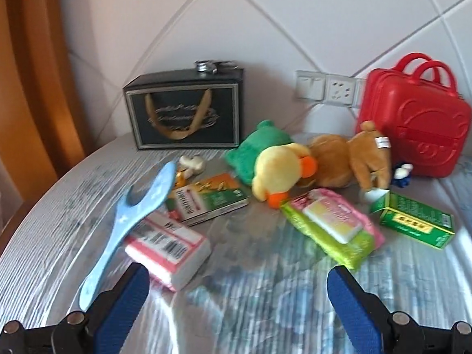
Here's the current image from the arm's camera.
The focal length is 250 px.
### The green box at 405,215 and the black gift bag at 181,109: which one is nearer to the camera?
The green box

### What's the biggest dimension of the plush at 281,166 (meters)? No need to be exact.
About 0.12m

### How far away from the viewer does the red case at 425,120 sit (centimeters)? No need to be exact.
About 40cm

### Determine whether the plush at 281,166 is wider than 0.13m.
No

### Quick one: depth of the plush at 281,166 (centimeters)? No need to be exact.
About 38cm

